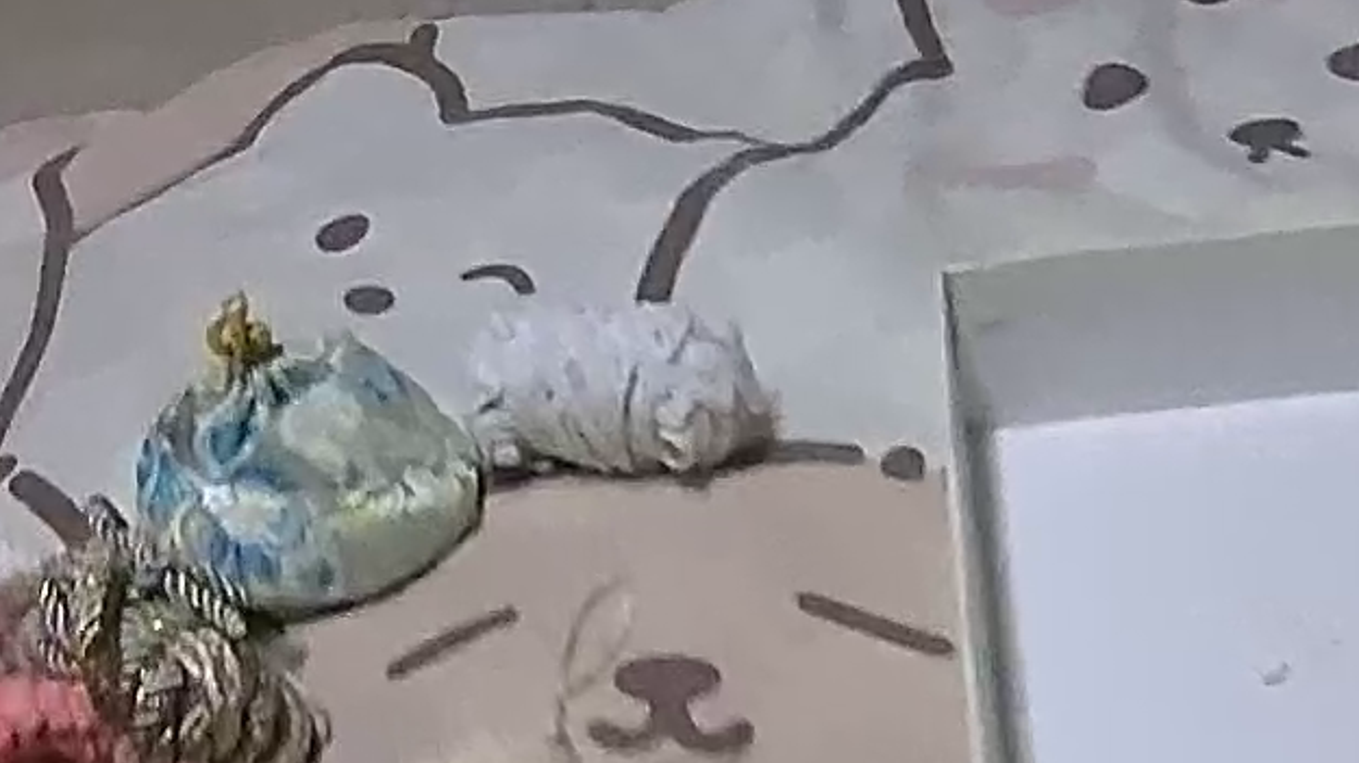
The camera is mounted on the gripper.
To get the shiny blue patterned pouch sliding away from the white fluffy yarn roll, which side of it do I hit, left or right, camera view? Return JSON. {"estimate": "right"}
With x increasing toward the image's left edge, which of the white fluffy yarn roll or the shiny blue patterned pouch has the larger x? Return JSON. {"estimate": "the shiny blue patterned pouch"}
